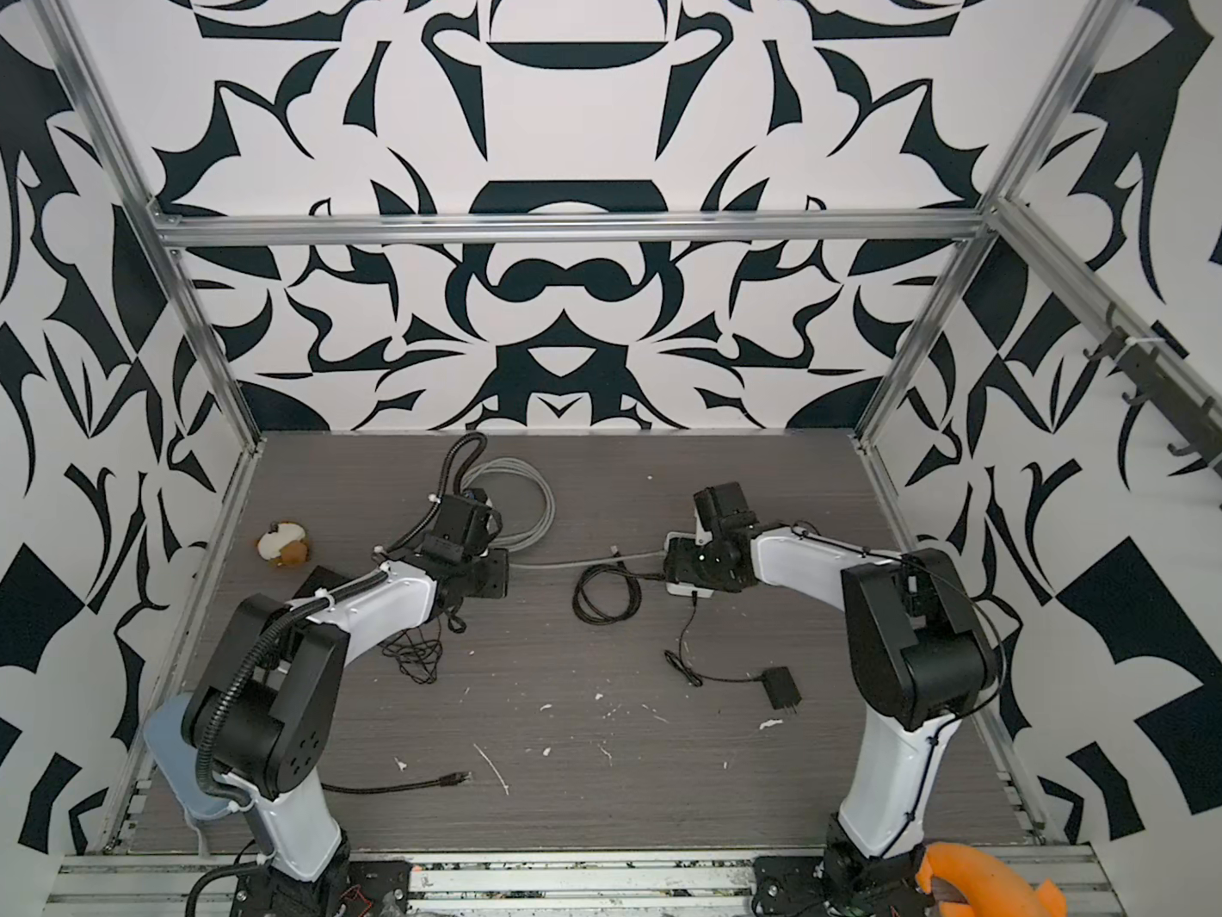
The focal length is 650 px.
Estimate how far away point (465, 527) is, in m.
0.760
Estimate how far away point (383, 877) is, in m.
0.765
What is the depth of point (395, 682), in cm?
93.1
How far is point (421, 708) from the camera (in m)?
0.911
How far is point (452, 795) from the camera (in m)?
0.836
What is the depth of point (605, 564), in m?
1.035
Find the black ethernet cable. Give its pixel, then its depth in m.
(456, 778), 0.834 m
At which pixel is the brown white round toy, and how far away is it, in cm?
(286, 545), 104.4 cm
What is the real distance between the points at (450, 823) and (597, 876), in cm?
18.9
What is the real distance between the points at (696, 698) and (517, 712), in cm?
25.1
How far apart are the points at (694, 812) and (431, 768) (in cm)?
34.2
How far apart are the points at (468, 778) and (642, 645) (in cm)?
31.1
